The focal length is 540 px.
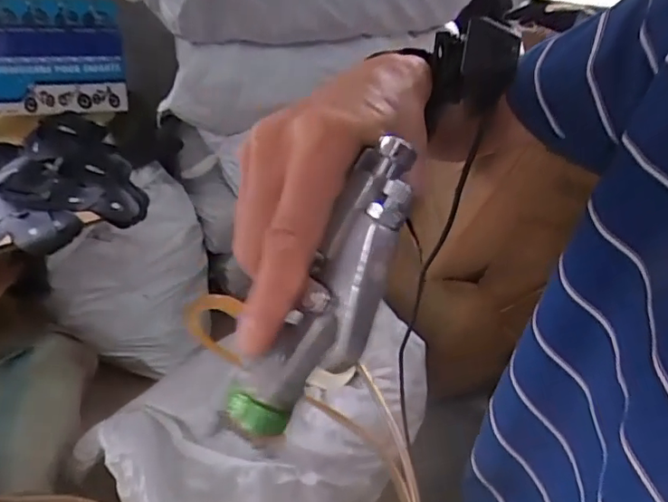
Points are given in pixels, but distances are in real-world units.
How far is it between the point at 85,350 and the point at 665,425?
152.8 cm

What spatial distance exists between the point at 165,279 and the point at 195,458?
585 mm

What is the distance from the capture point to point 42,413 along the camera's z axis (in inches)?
51.53

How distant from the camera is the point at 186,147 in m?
1.84

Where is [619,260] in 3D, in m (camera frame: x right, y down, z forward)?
(0.184, 0.006, 0.346)

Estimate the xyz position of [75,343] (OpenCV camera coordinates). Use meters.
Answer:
(-0.735, 0.264, 1.527)

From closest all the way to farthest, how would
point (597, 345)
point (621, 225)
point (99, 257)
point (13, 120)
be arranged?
point (621, 225) → point (597, 345) → point (99, 257) → point (13, 120)

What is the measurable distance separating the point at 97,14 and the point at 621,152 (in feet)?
5.82

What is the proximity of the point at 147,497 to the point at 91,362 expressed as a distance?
1.743 feet

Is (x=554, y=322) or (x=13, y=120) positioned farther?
(x=13, y=120)

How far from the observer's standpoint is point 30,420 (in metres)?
1.29

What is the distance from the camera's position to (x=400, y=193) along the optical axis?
0.20m

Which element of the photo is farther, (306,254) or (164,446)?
(164,446)

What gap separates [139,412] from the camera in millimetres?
1369

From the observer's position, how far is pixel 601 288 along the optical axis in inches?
14.04

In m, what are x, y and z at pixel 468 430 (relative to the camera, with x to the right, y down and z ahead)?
(0.389, 0.519, 1.552)

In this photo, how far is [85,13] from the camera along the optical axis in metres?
1.66

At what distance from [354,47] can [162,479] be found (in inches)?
52.17

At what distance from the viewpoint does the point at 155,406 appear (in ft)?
4.55

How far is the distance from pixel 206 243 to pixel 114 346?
456 mm

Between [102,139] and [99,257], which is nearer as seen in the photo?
[99,257]

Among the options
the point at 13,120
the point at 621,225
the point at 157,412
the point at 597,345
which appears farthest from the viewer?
the point at 13,120

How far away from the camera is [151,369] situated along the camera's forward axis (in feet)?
5.59
